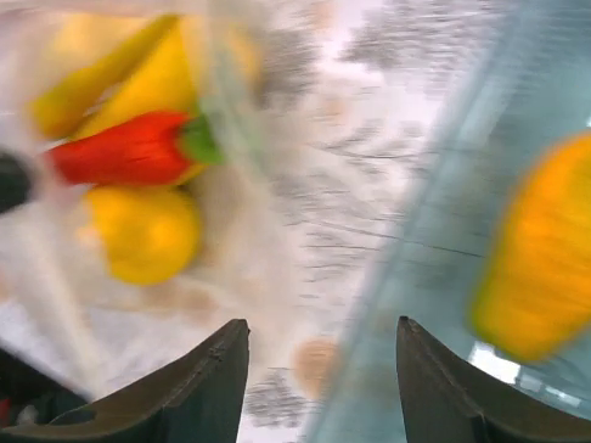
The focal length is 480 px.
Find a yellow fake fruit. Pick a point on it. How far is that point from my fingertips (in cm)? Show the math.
Where the fingertips would meet: pixel (321, 329), depth ≈ 14.9 cm
Yellow fake fruit: pixel (148, 226), depth ≈ 28.3 cm
Ahead = object depth - fingertip depth = 28.3 - 14.9 = 13.4 cm
Right of the fingertips ≈ -10.4 cm
Down from the fingertips ≈ -4.4 cm
Total distance = √(ahead² + right² + down²) = √(13.4² + (-10.4)² + (-4.4)²) = 17.5 cm
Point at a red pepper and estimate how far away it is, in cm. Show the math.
Location: (148, 150)
Edge pixels: (127, 122), (127, 184)
Span in pixels = 184 - 122 = 62 px
Physical span ≈ 3.4 cm
Distance = focal length · physical span / span in pixels = 480 · 3.4 / 62 = 26.3 cm
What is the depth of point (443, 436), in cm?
8.8
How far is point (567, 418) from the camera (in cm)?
7.6
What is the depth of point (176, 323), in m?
0.358
